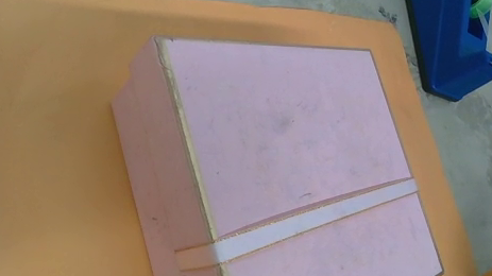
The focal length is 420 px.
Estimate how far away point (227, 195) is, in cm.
16.9
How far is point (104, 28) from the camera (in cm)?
23.2
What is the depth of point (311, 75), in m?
0.222
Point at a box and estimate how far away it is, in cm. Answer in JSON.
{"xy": [286, 227], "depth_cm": 18.2}
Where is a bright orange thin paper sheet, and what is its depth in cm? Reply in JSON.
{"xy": [43, 230], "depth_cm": 18.6}
